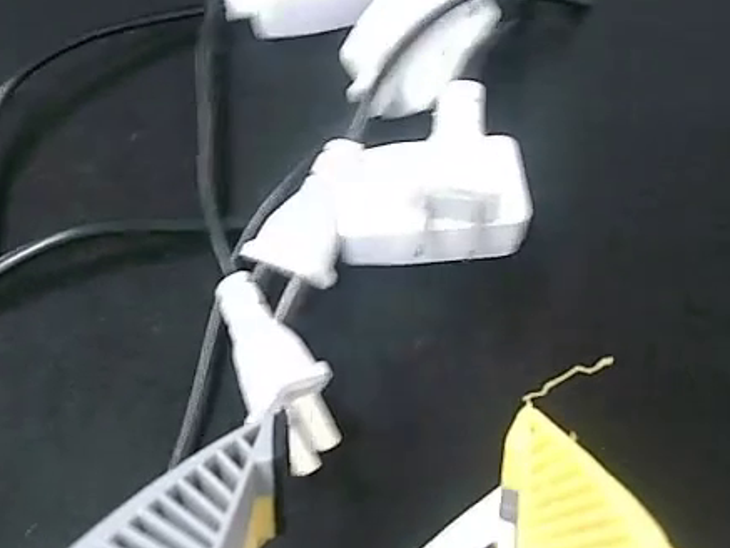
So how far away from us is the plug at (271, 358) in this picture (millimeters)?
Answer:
181
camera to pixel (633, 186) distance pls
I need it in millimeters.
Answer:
238
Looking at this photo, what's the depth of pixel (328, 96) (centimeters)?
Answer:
24.0
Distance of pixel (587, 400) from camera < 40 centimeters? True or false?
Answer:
true
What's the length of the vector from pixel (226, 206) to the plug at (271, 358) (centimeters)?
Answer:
5.7
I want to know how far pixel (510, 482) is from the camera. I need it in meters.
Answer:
0.111
